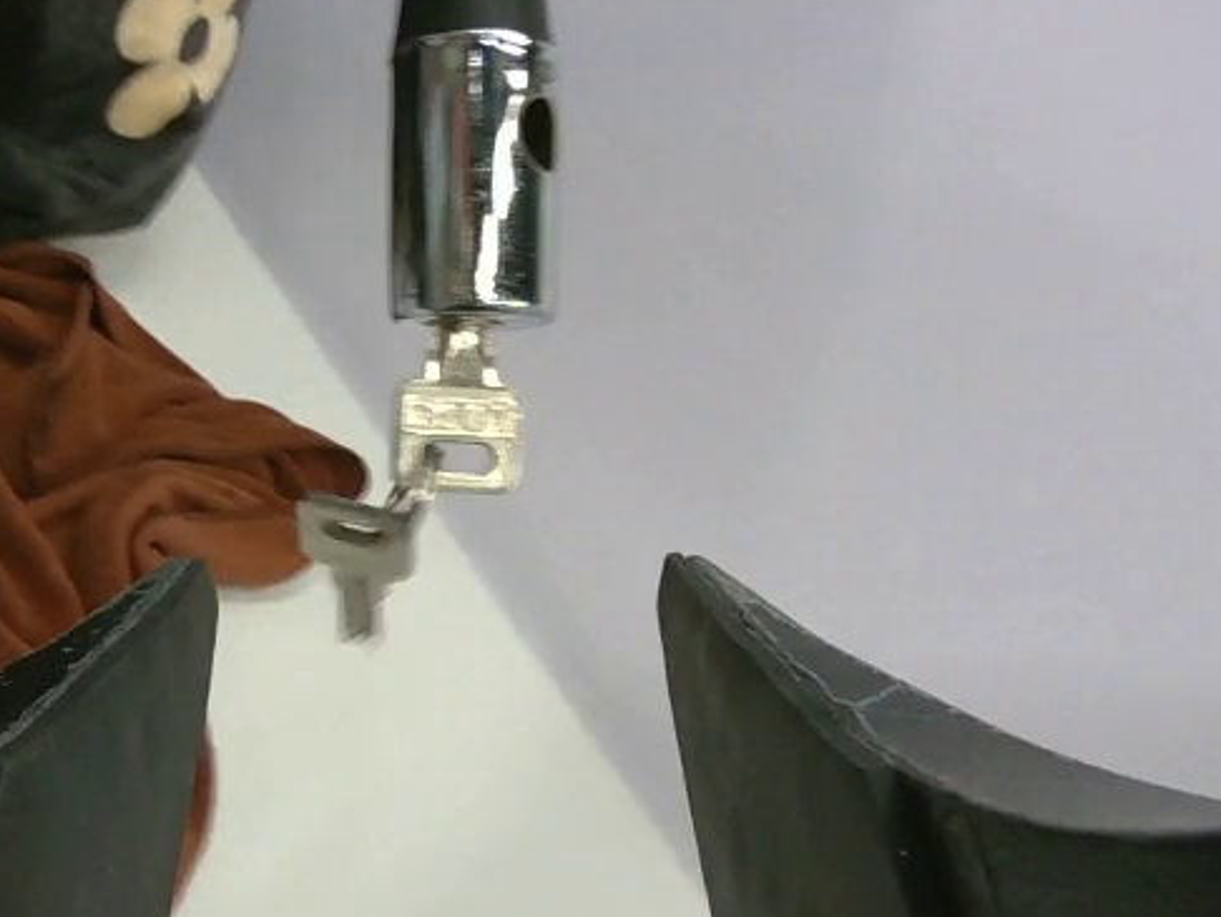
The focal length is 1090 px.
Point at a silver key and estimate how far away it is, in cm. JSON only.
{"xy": [458, 410], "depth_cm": 15.4}
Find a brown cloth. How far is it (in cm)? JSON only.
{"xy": [66, 463], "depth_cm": 44.6}
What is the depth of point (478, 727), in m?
0.607
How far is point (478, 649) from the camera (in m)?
0.668
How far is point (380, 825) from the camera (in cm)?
48.8
